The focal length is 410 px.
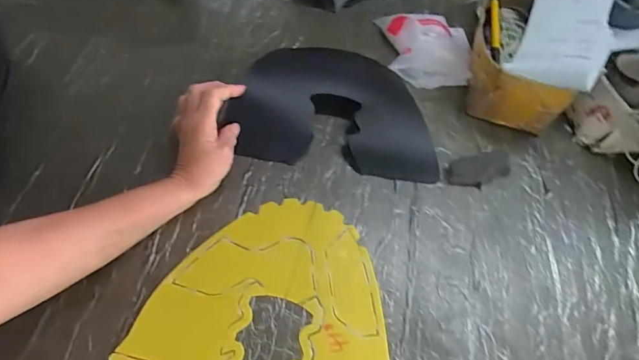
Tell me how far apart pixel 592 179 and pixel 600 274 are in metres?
0.129

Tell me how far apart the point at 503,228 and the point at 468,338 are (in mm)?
143

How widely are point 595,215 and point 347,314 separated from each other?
33.5 cm

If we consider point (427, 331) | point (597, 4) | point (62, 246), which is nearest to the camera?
point (62, 246)

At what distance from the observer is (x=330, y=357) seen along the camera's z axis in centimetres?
39.9

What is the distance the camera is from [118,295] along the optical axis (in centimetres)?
41.1

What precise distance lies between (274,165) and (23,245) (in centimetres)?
26.7

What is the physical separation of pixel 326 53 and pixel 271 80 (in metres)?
0.103

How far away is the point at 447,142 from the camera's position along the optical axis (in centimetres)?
54.5

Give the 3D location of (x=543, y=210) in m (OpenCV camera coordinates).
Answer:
(0.276, 0.038, 0.505)

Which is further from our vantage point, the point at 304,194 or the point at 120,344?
the point at 304,194

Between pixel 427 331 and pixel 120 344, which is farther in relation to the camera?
pixel 427 331

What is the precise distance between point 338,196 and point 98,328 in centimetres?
28.7

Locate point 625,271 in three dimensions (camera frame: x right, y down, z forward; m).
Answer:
(0.351, 0.105, 0.470)

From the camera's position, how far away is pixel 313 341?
0.406 m

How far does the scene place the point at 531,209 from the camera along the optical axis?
506 millimetres

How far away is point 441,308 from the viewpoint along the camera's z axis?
43.6 cm

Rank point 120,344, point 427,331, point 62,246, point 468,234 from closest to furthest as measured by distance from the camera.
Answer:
point 62,246, point 120,344, point 427,331, point 468,234

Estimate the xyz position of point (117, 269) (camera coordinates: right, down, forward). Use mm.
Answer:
(-215, 95, 428)

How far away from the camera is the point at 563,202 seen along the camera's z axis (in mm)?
511

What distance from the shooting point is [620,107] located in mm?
517

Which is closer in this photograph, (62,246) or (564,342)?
(62,246)

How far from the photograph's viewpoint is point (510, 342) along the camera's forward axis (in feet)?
1.386
